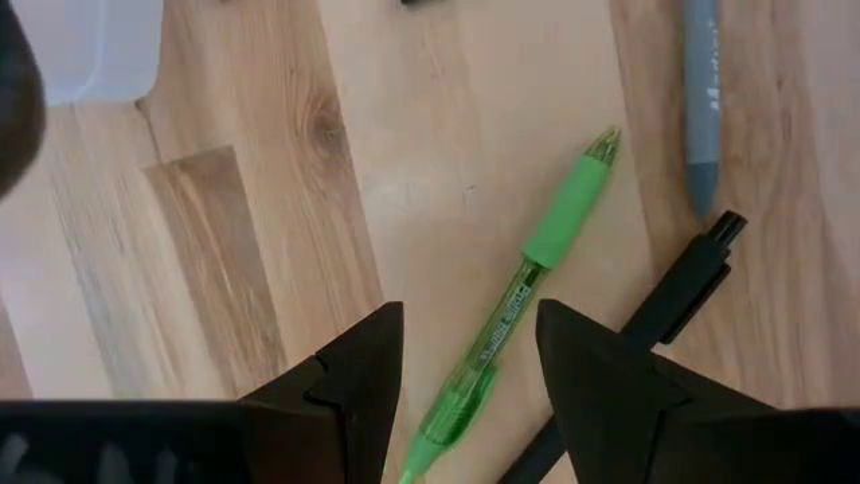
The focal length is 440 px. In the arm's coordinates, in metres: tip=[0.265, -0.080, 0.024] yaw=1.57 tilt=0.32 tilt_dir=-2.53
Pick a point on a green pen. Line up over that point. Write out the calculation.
Green pen: pixel (516, 303)
Going straight down, the gripper lands at: (484, 293)
Error right in the picture ~ 0.011 m
Error up in the picture ~ -0.002 m
Picture right, in the arm's axes = (cos(yaw), sin(yaw)) = (cos(1.57), sin(1.57)) = (0.001, 1.000)
Picture up, in the arm's axes = (-sin(yaw), cos(yaw)) = (-1.000, 0.001)
Move = error right * picture right + error up * picture up = 0.011 * (0.001, 1.000) + (-0.002) * (-1.000, 0.001) = (0.002, 0.011) m
Target = tip + move = (0.265, -0.080) + (0.002, 0.011) = (0.267, -0.069) m
Length of the move = sqrt(0.002**2 + 0.011**2) = 0.011 m
Already lined up (within 0.02 m)? 0.011 < 0.02, so yes
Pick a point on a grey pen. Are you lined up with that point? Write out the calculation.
Grey pen: pixel (704, 109)
Going straight down, the gripper lands at: (484, 293)
Error right in the picture ~ 0.063 m
Error up in the picture ~ 0.056 m
Picture right, in the arm's axes = (cos(yaw), sin(yaw)) = (cos(1.57), sin(1.57)) = (0.001, 1.000)
Picture up, in the arm's axes = (-sin(yaw), cos(yaw)) = (-1.000, 0.001)
Move = error right * picture right + error up * picture up = 0.063 * (0.001, 1.000) + 0.056 * (-1.000, 0.001) = (-0.056, 0.063) m
Target = tip + move = (0.265, -0.080) + (-0.056, 0.063) = (0.209, -0.017) m
Length of the move = sqrt((-0.056)**2 + 0.063**2) = 0.084 m
Lined up (within 0.02 m)? 0.084 >= 0.02, so no
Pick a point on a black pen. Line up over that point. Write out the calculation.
Black pen: pixel (675, 292)
Going straight down, the gripper lands at: (484, 293)
Error right in the picture ~ 0.056 m
Error up in the picture ~ 0.004 m
Picture right, in the arm's axes = (cos(yaw), sin(yaw)) = (cos(1.57), sin(1.57)) = (0.001, 1.000)
Picture up, in the arm's axes = (-sin(yaw), cos(yaw)) = (-1.000, 0.001)
Move = error right * picture right + error up * picture up = 0.056 * (0.001, 1.000) + 0.004 * (-1.000, 0.001) = (-0.004, 0.056) m
Target = tip + move = (0.265, -0.080) + (-0.004, 0.056) = (0.261, -0.024) m
Length of the move = sqrt((-0.004)**2 + 0.056**2) = 0.056 m
Already lined up (within 0.02 m)? 0.056 >= 0.02, so no
